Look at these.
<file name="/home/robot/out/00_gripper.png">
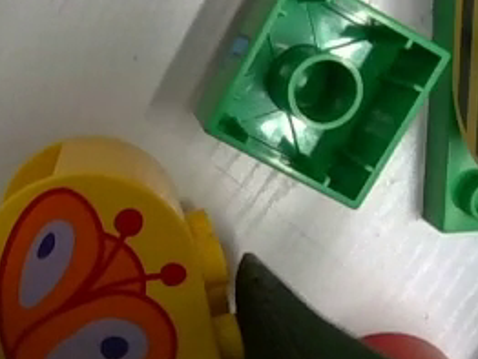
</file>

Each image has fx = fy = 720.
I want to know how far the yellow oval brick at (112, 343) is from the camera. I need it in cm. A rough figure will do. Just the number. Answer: 12
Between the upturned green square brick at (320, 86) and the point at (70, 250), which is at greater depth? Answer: upturned green square brick at (320, 86)
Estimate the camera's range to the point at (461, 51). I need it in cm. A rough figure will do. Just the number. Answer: 14
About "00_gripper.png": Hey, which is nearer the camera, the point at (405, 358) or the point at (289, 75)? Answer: point at (289, 75)
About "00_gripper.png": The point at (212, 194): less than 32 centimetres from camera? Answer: Yes.
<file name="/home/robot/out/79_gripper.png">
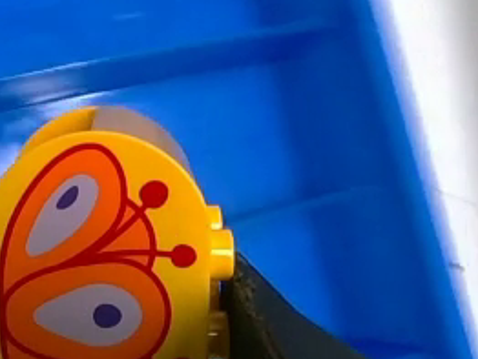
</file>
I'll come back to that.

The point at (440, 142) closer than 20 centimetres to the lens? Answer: No.
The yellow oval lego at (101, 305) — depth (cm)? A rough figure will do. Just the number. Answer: 12
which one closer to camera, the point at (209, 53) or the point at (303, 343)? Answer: point at (303, 343)
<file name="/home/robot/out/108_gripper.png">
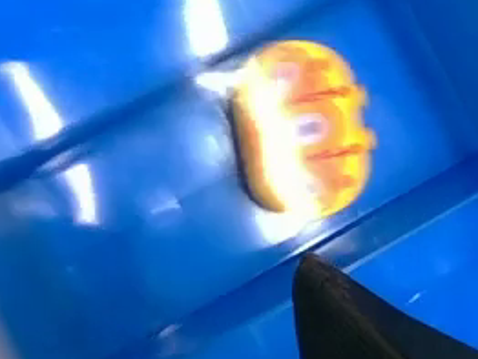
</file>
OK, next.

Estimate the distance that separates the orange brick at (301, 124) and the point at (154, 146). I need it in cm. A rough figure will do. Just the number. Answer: 6
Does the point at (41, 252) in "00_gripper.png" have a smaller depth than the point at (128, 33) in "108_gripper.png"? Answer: Yes.
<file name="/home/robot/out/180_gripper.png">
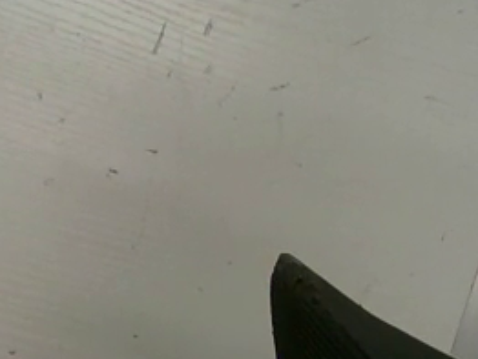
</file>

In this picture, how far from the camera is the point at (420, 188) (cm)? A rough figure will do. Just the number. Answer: 37
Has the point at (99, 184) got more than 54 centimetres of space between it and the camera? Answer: No.
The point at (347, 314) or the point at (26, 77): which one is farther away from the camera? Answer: point at (26, 77)
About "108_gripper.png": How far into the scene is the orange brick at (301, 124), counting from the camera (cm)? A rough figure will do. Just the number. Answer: 27
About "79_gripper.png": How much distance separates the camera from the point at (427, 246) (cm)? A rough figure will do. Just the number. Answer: 33
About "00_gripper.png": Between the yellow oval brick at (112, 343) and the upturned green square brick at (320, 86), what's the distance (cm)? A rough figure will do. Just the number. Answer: 6
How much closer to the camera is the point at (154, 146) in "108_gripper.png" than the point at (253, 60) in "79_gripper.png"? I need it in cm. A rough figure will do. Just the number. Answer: 10
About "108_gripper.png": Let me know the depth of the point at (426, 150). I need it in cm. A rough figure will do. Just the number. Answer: 31
